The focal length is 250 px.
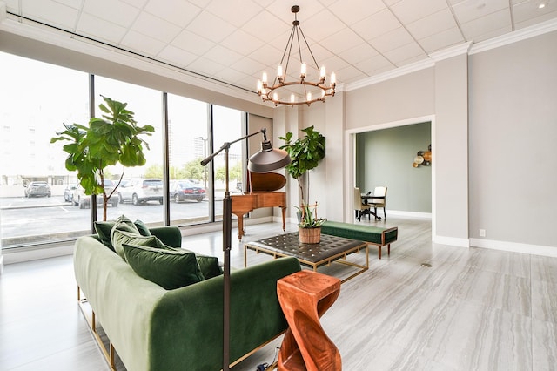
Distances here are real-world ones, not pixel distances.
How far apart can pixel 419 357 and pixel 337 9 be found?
3746 millimetres

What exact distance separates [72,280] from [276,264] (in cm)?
296

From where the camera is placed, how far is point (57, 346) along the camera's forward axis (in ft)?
6.06

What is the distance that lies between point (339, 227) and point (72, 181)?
4.55m

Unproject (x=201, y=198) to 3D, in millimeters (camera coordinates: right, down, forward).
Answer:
(-1785, 292, 5840)

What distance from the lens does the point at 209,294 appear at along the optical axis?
120 cm

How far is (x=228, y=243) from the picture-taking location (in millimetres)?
1179

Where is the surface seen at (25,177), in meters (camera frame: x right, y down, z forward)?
(-3.89, -0.13, 3.88)

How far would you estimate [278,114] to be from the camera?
23.6 feet

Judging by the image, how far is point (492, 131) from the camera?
4.18 meters

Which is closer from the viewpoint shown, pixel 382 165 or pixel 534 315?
pixel 534 315

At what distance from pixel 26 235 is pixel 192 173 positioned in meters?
2.83

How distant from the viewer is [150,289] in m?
1.15

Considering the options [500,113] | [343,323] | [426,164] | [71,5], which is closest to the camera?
[343,323]

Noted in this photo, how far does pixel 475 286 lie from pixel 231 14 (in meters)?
4.41

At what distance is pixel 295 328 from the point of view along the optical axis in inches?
53.2

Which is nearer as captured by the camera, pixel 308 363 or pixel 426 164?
pixel 308 363

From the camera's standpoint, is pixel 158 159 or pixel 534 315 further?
pixel 158 159

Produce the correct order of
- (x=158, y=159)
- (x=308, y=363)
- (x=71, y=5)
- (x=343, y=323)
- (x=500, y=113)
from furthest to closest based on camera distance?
(x=158, y=159)
(x=500, y=113)
(x=71, y=5)
(x=343, y=323)
(x=308, y=363)

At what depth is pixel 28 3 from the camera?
3.08m

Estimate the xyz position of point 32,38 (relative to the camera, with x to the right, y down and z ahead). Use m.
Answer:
(-3.54, -2.11, 3.63)

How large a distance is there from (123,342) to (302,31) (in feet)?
13.4

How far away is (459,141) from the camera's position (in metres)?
4.40
